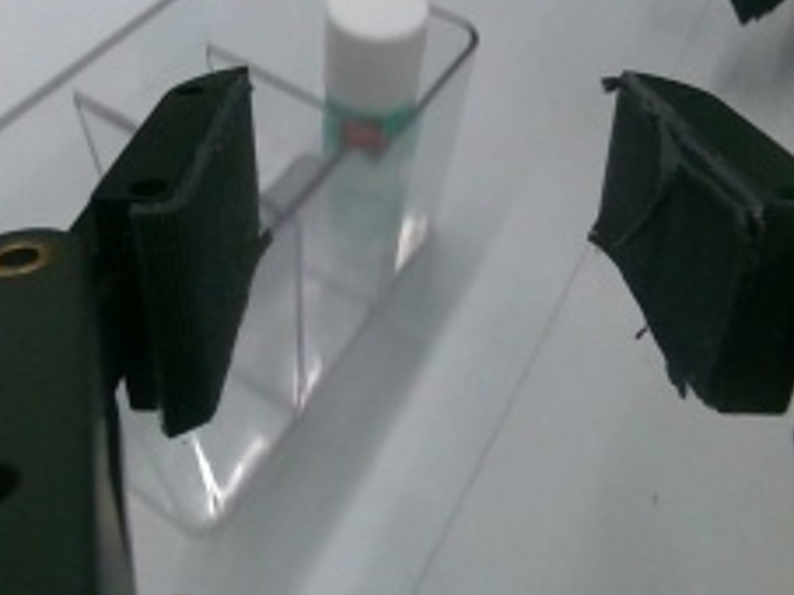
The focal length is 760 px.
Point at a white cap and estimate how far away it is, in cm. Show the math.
Position in the image: (372, 1)
Edges: (327, 45), (424, 45)
Apparent size = 424 − 327 = 97 px
True size ≈ 2.4 cm
Distance from the camera = focal length × true size ÷ apparent size = 760 × 2.4 ÷ 97 = 18.8 cm
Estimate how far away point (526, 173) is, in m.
0.29
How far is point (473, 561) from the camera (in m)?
0.20
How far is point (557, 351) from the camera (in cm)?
24.2
